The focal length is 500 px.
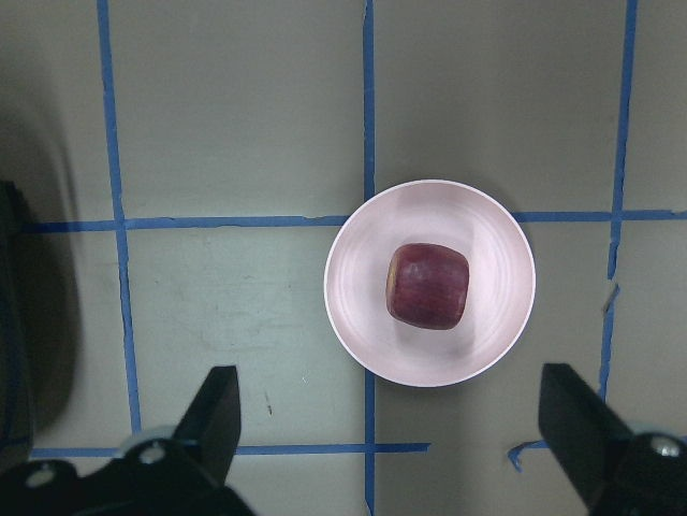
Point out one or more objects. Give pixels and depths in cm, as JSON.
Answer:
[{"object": "apple", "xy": [428, 284], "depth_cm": 41.2}, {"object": "plate", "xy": [354, 291], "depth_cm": 48.8}]

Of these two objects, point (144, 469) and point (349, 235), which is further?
point (349, 235)

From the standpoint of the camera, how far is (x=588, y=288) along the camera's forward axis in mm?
498

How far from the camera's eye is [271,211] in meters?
0.481

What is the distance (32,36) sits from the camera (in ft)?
1.482

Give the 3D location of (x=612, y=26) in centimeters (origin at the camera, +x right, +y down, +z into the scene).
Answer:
(23.8, -21.1, 45.9)

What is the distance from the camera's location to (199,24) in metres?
0.453

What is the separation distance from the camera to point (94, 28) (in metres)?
0.452

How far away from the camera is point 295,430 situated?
20.35 inches

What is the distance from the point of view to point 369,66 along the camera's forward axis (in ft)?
1.512

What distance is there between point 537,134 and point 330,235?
0.218 meters

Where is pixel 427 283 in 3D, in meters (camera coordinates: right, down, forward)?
(0.062, 0.022, 0.412)

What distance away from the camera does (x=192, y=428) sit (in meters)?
0.111

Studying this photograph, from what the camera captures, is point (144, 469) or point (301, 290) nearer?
point (144, 469)

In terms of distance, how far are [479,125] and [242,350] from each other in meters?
0.317

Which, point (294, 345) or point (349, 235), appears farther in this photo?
point (294, 345)

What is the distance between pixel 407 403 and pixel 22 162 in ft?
1.439

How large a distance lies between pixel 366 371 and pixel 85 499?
1.390ft
